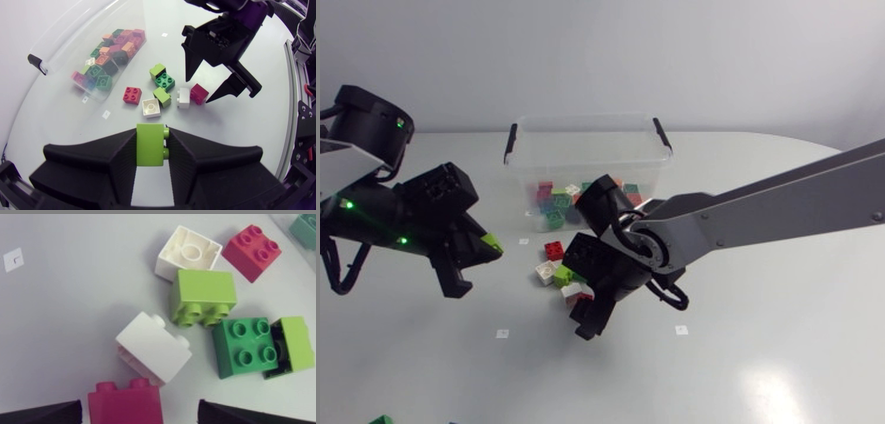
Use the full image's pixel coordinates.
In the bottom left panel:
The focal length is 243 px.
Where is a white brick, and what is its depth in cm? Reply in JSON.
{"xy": [153, 347], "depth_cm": 11.1}
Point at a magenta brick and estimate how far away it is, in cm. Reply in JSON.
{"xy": [126, 408], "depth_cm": 10.2}
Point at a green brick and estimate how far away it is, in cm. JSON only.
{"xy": [244, 346], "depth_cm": 12.7}
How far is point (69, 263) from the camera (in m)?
0.156
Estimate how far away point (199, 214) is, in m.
0.176
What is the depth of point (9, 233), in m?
0.162
